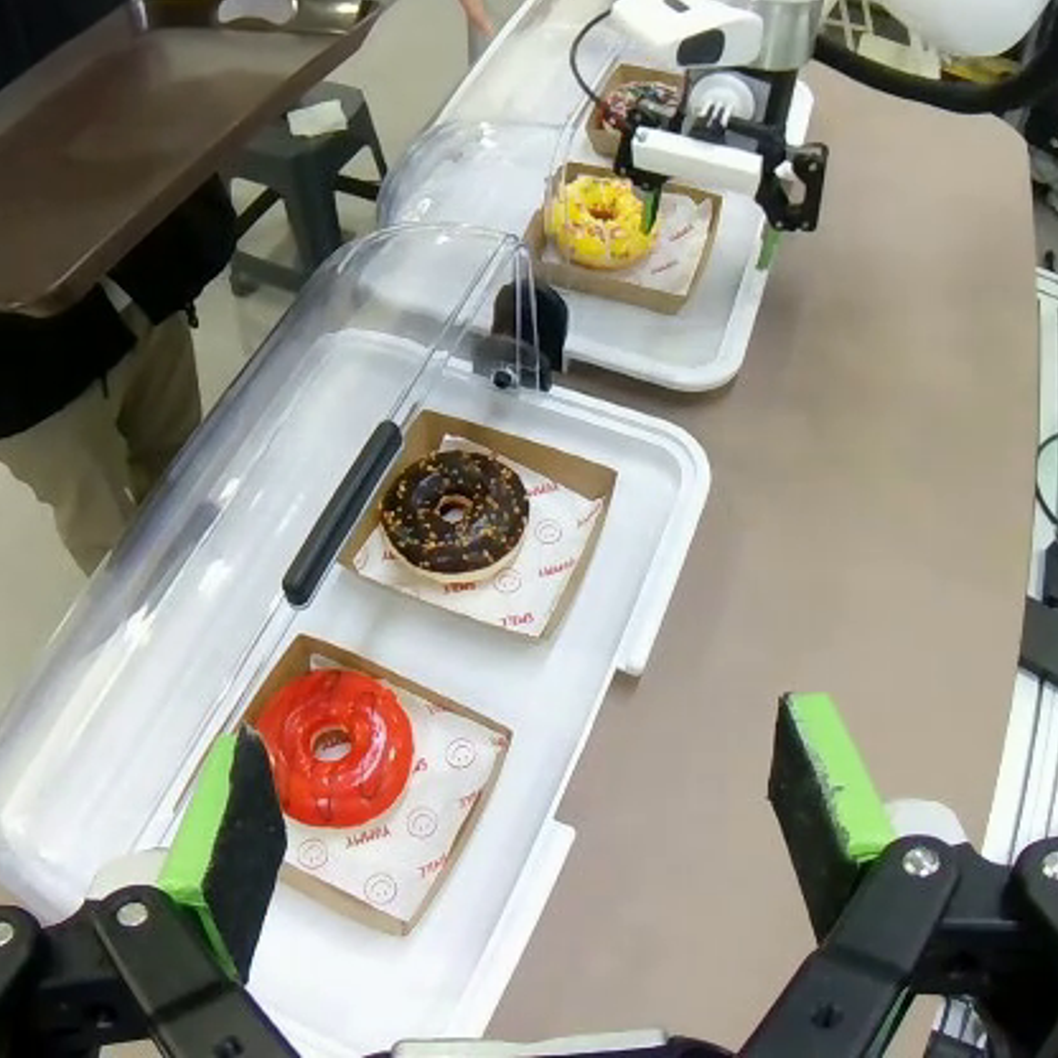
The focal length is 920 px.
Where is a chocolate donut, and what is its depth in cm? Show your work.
Pixel: (456, 509)
Edge pixels: (380, 516), (527, 516)
Size in the image = 527 − 380 = 147 px
Real size ≈ 9.6 cm
Distance from the camera = focal length × real size ÷ size in the image = 920 × 9.6 ÷ 147 = 60.1 cm
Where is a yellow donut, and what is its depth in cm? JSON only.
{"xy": [598, 212], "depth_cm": 74.6}
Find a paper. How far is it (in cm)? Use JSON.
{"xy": [520, 601], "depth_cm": 56.9}
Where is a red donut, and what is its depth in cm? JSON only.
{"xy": [331, 708], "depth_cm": 51.5}
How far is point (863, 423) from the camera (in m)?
0.69
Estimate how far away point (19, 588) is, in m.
1.64
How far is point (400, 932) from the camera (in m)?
0.45
